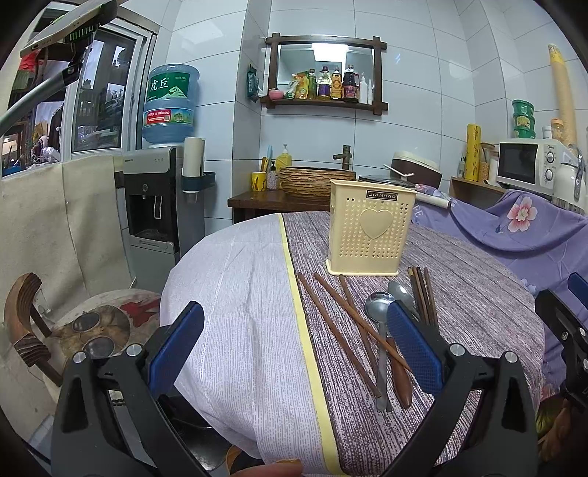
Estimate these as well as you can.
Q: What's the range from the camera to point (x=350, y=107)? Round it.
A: The z-distance from the camera to point (x=350, y=107) is 118 cm.
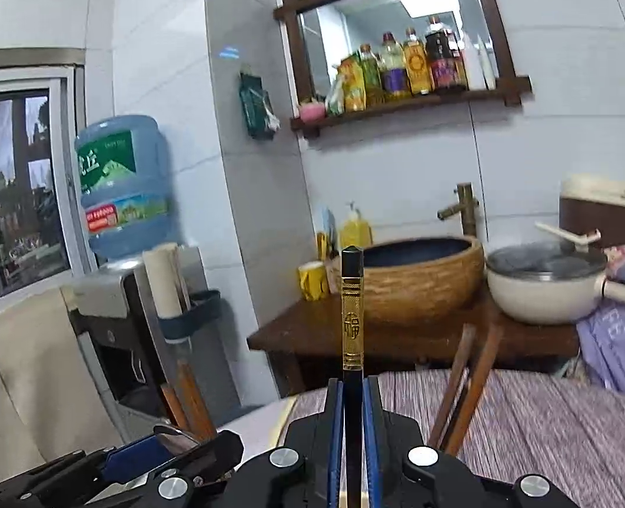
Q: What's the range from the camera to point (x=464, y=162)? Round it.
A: The z-distance from the camera to point (x=464, y=162) is 101 cm.
